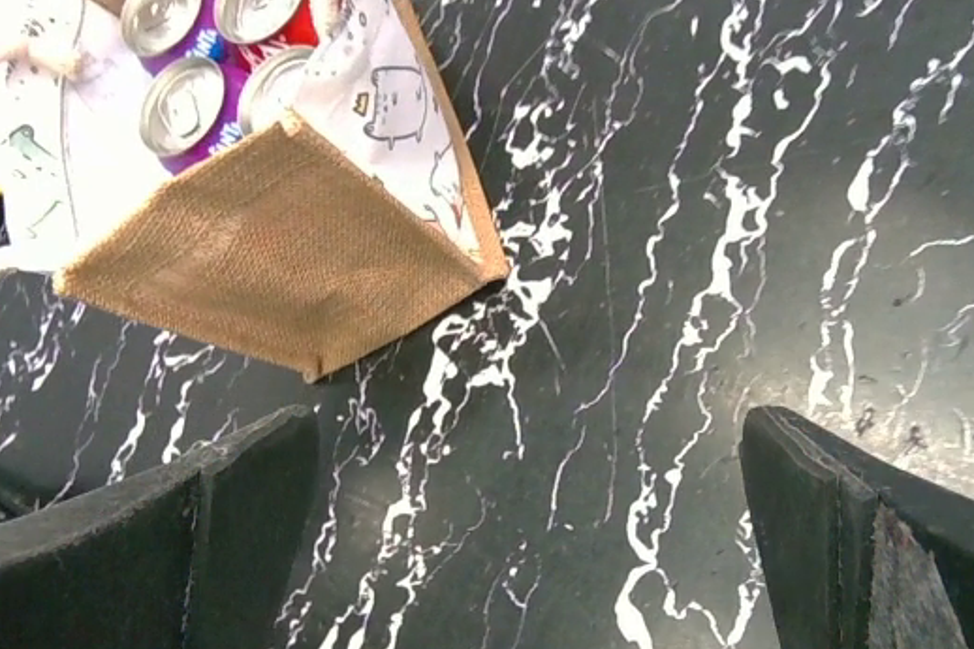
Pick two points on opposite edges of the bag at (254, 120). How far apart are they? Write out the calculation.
Real size ≈ 22.9 cm
Endpoints: (15, 98), (463, 140)
Size in pixels = sqrt((463 - 15)^2 + (140 - 98)^2) = 450 px
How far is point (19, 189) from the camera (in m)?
0.372
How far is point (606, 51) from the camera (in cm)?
42.3
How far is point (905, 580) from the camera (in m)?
0.082
